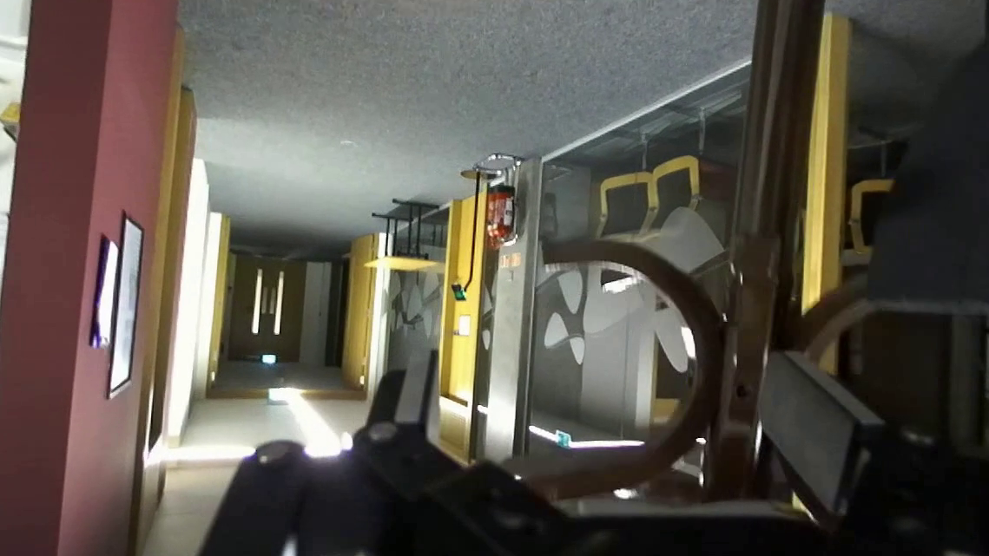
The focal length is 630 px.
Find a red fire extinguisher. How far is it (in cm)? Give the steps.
Position in the image: (498, 193)
Opposite edges: (500, 185), (500, 246)
Apparent span = 246 - 185 = 61 px
Actual span: about 57.5 cm
Depth = focal length * actual span / apparent span = 630 * 57.5 / 61 = 593.9 cm
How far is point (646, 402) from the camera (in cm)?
448.3
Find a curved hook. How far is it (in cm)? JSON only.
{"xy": [587, 471], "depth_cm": 40.3}
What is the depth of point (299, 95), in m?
4.05
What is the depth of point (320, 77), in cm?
375.1
